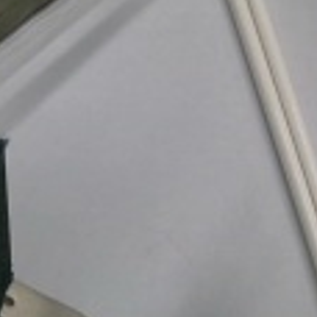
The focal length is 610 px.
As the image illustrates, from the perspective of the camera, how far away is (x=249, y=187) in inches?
7.60

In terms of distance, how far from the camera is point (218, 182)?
0.19 meters

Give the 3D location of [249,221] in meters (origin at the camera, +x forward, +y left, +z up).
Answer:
(0.185, -0.027, -0.019)

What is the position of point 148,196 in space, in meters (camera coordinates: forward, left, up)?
(0.187, 0.003, -0.012)

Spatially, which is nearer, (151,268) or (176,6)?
(151,268)

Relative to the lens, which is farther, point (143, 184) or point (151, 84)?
point (151, 84)

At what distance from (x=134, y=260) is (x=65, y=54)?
0.298ft

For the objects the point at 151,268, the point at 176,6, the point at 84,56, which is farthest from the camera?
the point at 176,6

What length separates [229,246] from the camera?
178 mm

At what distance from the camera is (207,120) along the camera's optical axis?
21.0cm

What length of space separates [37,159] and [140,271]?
2.00 inches

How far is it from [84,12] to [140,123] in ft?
0.21

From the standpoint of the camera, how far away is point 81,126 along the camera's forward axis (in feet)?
0.66

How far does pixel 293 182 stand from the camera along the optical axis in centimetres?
19.5

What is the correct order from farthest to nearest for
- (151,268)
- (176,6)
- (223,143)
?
(176,6) → (223,143) → (151,268)

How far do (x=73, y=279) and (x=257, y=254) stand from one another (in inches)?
2.10

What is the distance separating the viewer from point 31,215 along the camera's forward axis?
178 mm

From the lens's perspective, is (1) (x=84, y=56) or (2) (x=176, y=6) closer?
(1) (x=84, y=56)

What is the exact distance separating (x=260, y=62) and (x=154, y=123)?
52mm

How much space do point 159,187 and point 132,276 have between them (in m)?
0.03

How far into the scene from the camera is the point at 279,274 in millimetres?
174

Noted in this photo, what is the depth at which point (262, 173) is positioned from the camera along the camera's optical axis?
198mm

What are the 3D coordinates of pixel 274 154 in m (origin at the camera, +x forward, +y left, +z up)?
(0.204, -0.038, 0.001)
